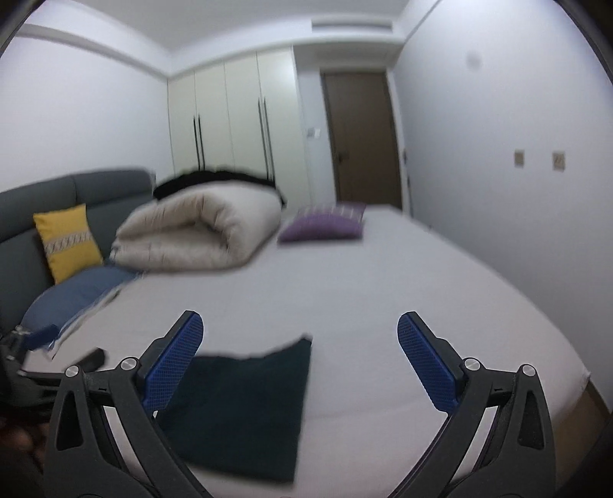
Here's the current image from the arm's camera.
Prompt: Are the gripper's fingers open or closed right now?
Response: Open

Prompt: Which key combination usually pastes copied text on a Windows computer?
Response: Ctrl+V

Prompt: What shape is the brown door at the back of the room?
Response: The brown door is a tall rectangle.

Prompt: Determine the distance from the door near (360,138) to the spot at (412,75). Measure in m.
Response: 1.00

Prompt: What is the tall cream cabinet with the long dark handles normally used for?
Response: Storing clothes and belongings

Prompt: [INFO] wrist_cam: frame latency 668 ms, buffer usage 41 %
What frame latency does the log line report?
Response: 668 ms

